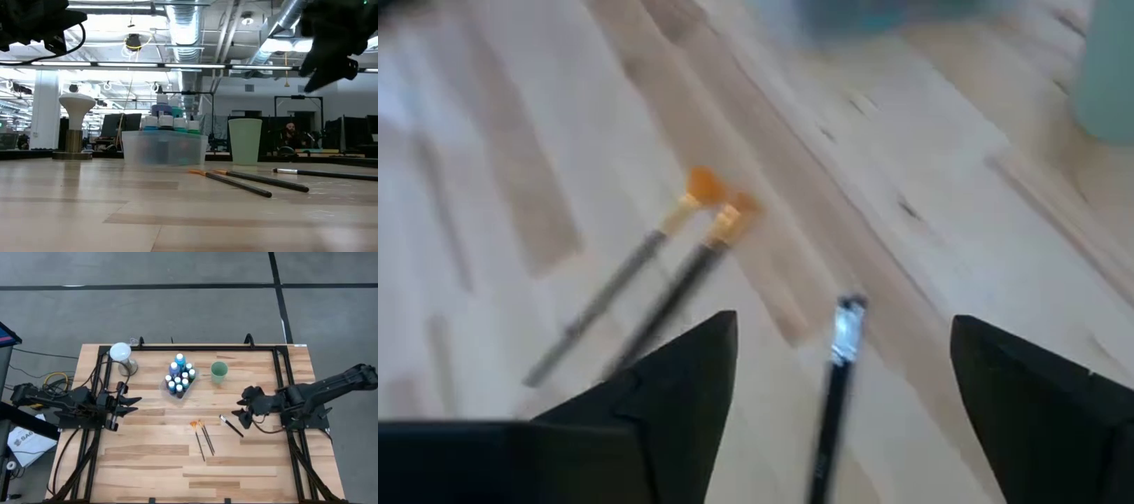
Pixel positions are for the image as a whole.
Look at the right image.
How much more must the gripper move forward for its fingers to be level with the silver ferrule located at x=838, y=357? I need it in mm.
120
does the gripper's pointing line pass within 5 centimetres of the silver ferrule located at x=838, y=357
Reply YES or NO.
NO
